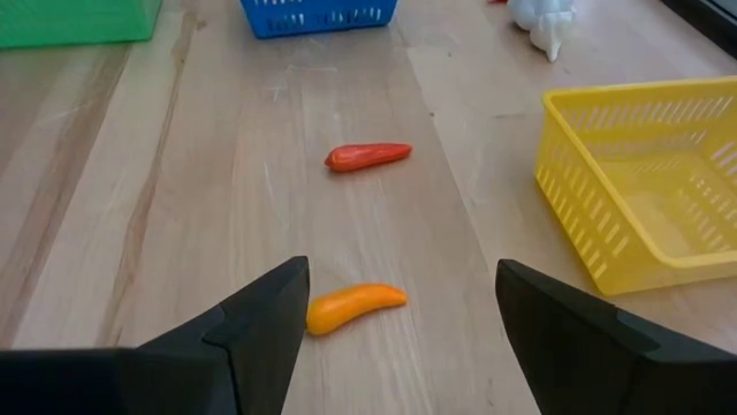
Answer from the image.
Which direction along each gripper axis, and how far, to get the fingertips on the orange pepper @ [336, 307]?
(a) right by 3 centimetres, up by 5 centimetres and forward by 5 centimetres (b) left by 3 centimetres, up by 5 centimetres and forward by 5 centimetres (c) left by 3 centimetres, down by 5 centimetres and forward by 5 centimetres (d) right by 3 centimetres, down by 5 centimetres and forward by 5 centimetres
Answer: c
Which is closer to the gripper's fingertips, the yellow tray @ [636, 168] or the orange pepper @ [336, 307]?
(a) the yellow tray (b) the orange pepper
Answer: b
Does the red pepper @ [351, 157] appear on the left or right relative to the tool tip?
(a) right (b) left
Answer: b
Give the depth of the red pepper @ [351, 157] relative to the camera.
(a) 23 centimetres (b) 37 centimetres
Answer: a
